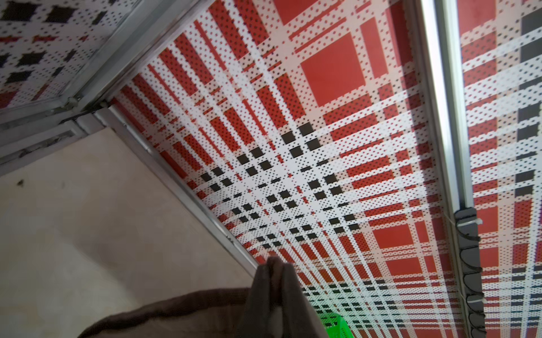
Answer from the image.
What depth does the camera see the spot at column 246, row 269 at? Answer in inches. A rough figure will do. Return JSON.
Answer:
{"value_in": 19}
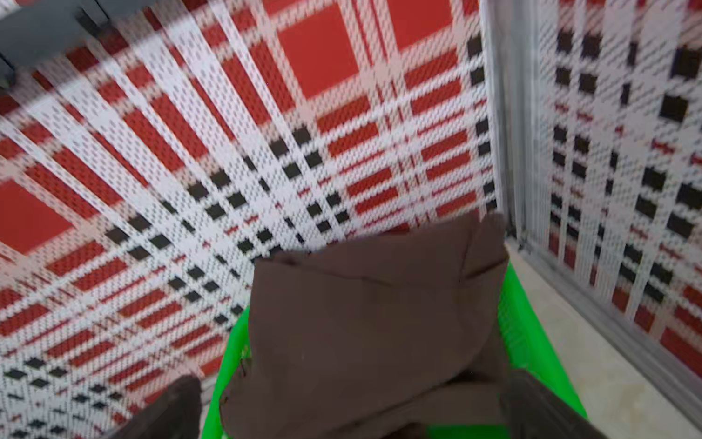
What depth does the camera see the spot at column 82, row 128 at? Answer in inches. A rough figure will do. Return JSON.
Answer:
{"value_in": 12}
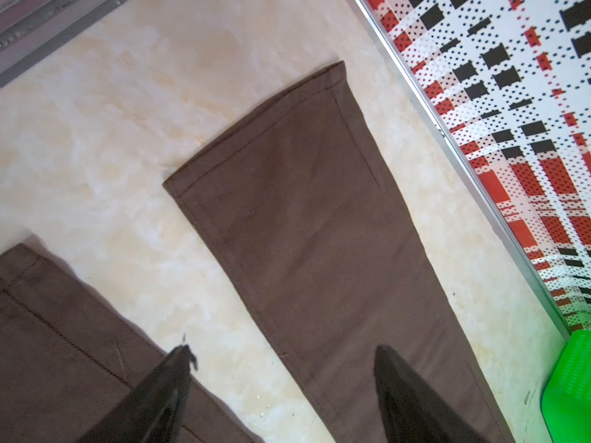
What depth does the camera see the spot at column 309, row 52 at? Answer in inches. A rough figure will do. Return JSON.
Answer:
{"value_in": 10}
